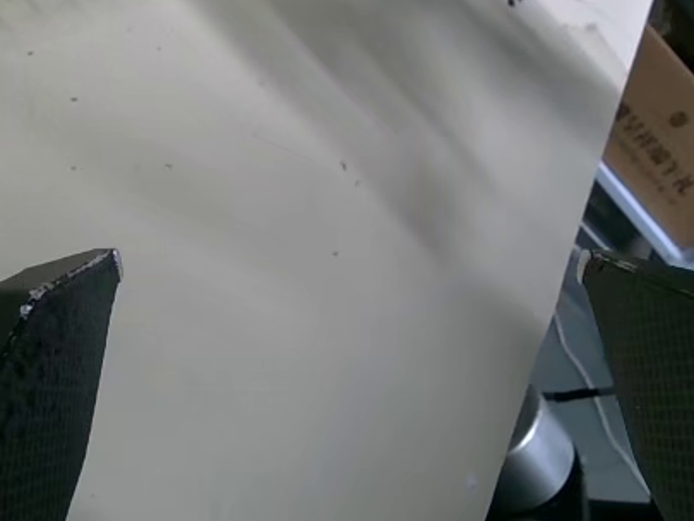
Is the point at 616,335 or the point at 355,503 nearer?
the point at 616,335

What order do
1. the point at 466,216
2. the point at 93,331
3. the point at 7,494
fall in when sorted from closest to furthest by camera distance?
1. the point at 7,494
2. the point at 93,331
3. the point at 466,216

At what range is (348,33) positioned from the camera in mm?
259

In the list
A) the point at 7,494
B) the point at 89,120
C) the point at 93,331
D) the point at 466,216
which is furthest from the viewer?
the point at 466,216

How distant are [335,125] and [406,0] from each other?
10.9 cm

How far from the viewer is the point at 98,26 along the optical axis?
0.18 m

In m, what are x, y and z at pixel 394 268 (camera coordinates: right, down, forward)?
(0.015, 0.002, 0.215)

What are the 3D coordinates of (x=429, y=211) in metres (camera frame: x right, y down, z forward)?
(0.029, -0.017, 0.241)

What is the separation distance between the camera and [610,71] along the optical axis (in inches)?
17.23

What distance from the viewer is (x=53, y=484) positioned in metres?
0.07

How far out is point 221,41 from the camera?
21.1 centimetres

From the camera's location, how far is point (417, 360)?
0.665ft

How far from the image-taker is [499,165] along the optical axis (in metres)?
0.29

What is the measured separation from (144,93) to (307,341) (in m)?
0.08

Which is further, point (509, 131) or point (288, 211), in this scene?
point (509, 131)

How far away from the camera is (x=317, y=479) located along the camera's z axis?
0.16 metres

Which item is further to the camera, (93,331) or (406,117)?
(406,117)

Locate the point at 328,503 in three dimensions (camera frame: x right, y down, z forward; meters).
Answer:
(-0.005, 0.057, 0.161)

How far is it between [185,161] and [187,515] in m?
0.09

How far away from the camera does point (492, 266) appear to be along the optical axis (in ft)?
0.82

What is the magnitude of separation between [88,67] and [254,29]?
6.9 cm

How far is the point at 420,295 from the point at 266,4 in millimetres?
116

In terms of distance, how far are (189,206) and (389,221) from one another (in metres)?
0.07
